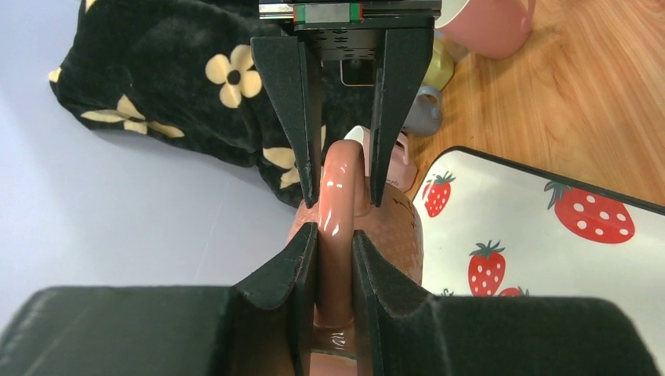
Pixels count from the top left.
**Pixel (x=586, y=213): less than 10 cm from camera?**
no

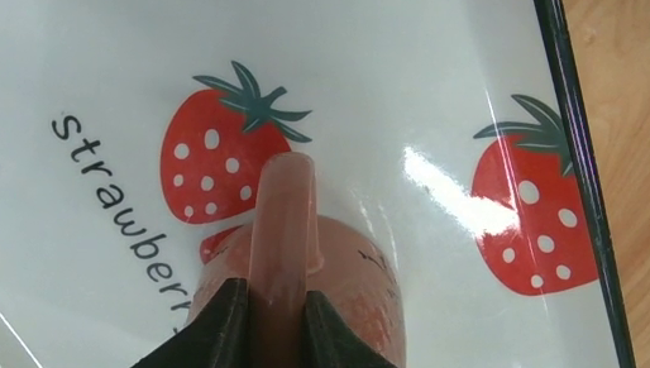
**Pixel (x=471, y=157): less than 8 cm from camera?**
no

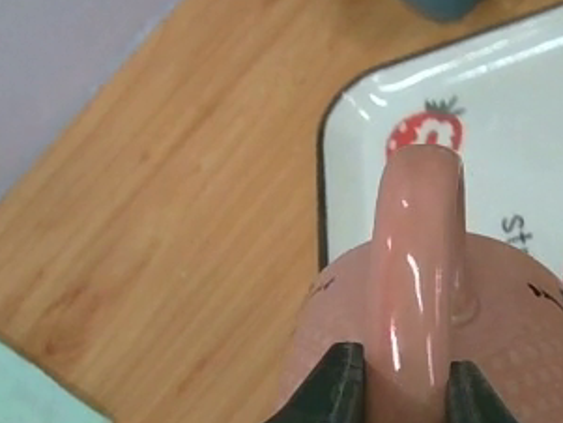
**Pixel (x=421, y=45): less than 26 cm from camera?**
no

